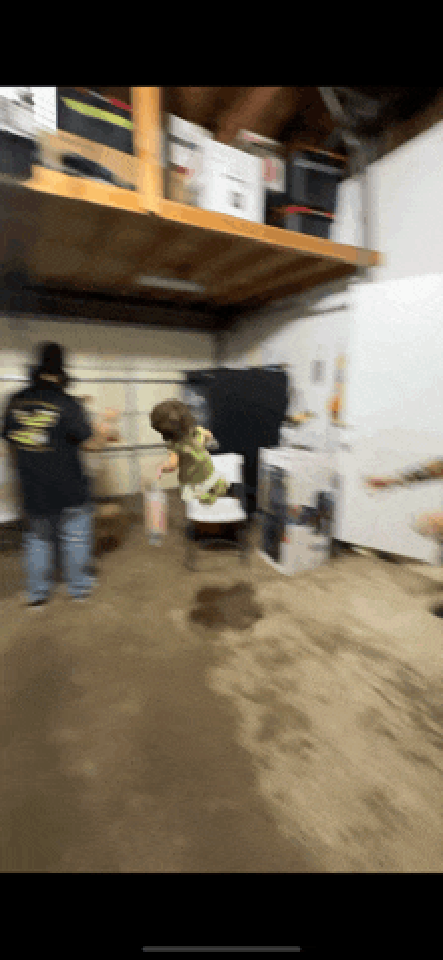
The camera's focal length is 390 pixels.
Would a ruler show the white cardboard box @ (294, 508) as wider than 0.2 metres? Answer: Yes.
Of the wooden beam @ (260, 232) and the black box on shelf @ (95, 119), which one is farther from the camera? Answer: wooden beam
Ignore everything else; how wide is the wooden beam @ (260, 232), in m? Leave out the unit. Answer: 0.09
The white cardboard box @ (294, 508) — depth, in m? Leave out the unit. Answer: 2.74
